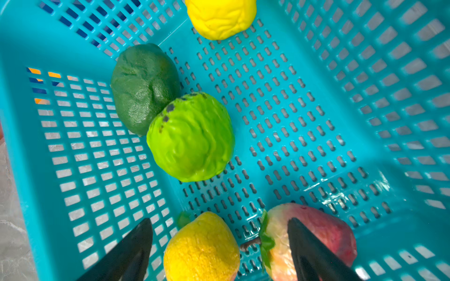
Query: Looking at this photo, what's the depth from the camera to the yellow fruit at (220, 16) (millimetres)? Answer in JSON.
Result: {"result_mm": 135}
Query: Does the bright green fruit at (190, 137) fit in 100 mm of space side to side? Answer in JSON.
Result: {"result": true}
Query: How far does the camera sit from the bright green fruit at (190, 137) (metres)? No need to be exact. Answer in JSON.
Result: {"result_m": 0.12}
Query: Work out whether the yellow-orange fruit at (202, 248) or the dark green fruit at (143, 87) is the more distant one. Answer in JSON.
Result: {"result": "dark green fruit"}
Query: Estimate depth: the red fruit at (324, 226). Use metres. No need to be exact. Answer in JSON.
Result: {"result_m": 0.11}
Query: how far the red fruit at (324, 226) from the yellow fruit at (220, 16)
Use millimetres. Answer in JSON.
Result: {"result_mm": 173}
